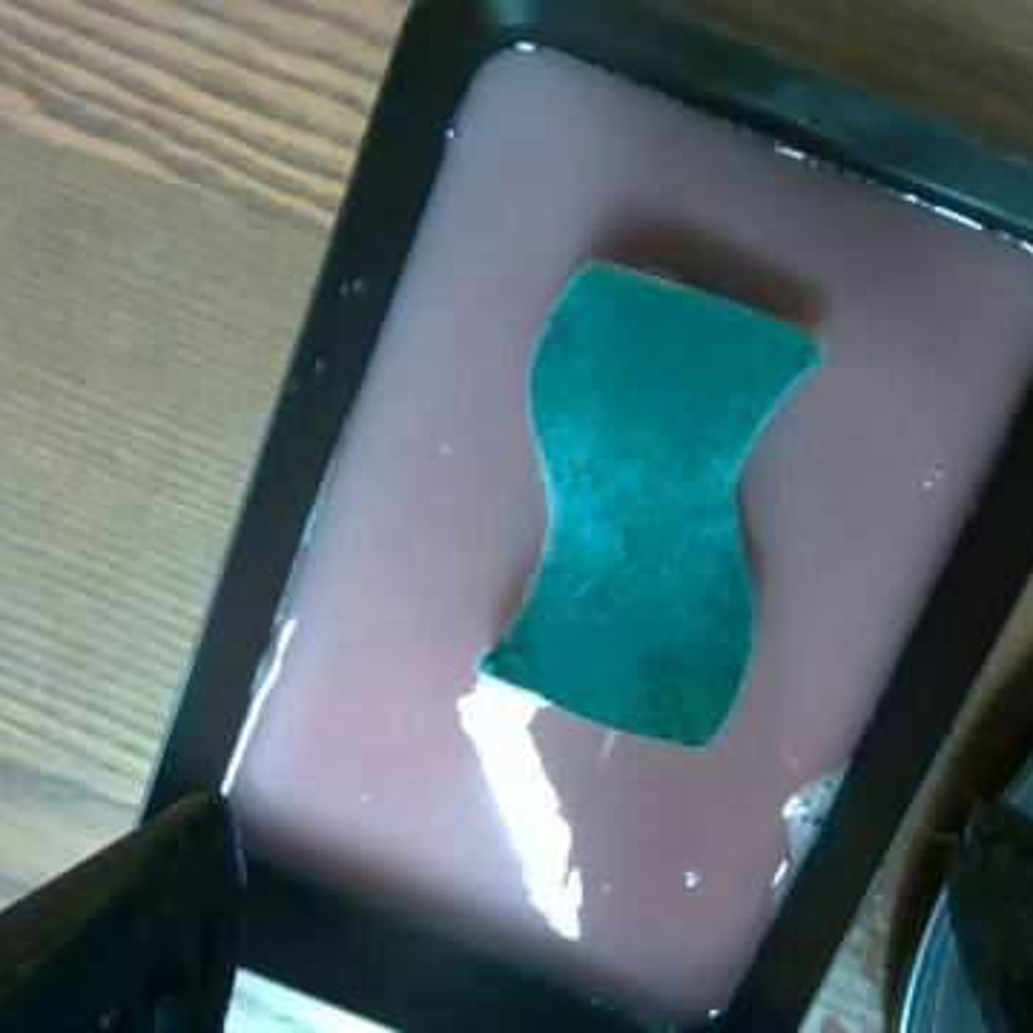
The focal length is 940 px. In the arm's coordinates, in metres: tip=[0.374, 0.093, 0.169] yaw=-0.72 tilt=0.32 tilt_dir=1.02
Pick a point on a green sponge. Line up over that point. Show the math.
Green sponge: at (652, 503)
Spot straight below the gripper: (625, 570)
Gap right in the image ≈ 0.006 m
Gap up in the image ≈ 0.017 m
Image right, in the arm's axes = (cos(yaw), sin(yaw)) = (cos(-0.72), sin(-0.72)) = (0.752, -0.659)
Image up, in the arm's axes = (-sin(yaw), cos(yaw)) = (0.659, 0.752)
Move = gap right * image right + gap up * image up = 0.006 * (0.752, -0.659) + 0.017 * (0.659, 0.752) = (0.016, 0.009) m
New position = tip + move = (0.374, 0.093) + (0.016, 0.009) = (0.390, 0.102) m
Length of the move = sqrt(0.016^2 + 0.009^2) = 0.018 m
Already lined up (within 0.02 m)? 0.018 < 0.02, so yes
